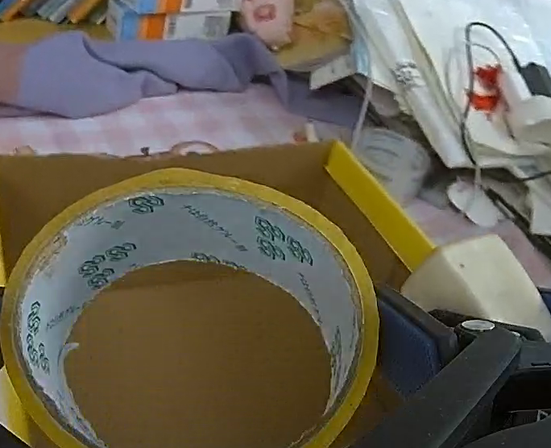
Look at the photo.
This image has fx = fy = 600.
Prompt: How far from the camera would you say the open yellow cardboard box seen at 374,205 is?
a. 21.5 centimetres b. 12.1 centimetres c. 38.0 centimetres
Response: c.

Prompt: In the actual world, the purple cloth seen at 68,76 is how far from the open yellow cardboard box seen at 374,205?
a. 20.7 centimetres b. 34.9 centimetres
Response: b.

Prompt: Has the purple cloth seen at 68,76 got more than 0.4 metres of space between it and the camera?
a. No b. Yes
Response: b.

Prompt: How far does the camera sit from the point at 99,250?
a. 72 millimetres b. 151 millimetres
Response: b.

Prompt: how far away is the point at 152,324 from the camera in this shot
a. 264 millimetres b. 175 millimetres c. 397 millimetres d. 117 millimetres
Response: c.

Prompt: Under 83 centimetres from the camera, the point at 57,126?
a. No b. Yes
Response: b.

